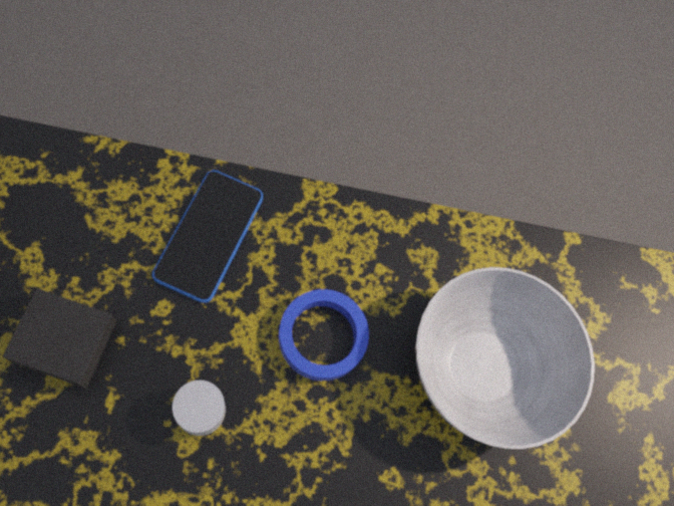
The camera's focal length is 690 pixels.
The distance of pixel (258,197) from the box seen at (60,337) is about 11.2 inches.
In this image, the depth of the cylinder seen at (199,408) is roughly 28.6 inches.
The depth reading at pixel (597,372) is 33.2 inches.
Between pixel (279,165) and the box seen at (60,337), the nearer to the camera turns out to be the box seen at (60,337).
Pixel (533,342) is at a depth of 32.6 inches.
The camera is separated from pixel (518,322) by 32.8 inches.
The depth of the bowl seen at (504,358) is 32.7 inches.
